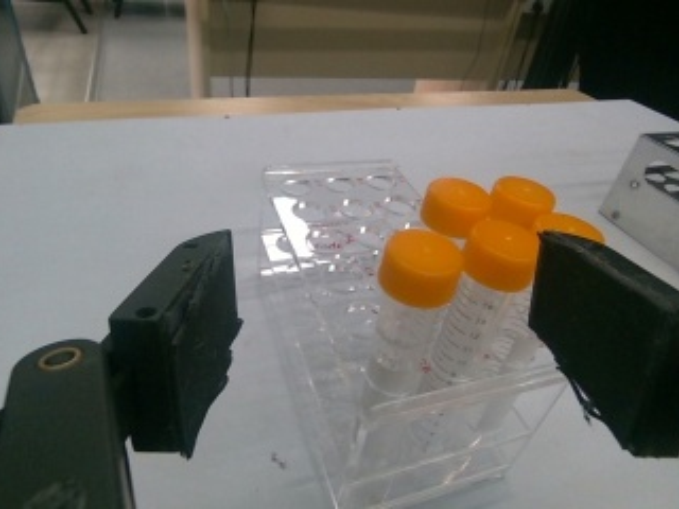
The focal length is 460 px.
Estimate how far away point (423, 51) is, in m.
1.690
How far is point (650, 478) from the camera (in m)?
0.210
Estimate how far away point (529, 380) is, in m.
0.155
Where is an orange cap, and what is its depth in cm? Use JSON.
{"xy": [421, 270], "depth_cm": 11.4}
